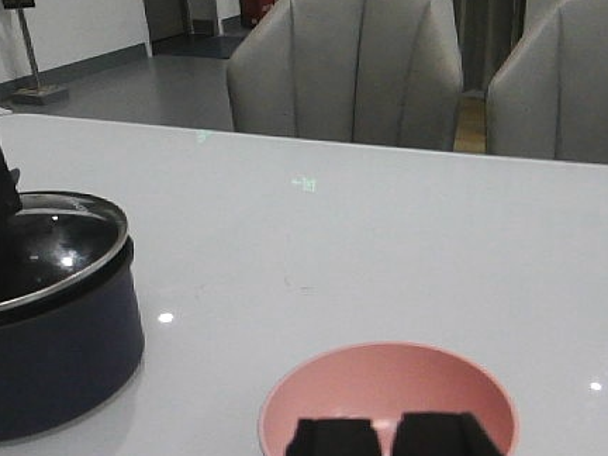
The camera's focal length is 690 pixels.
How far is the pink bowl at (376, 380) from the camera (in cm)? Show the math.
Actual size ~ 13.8 cm
Edges: (262, 411), (506, 394)
Size in pixels = sqrt((506 - 262)**2 + (411 - 394)**2) = 245 px
Distance = focal length * actual size / size in pixels = 690 * 13.8 / 245 = 38.9 cm
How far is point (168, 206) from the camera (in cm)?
76.9
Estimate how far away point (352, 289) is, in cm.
60.3
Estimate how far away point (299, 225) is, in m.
0.720
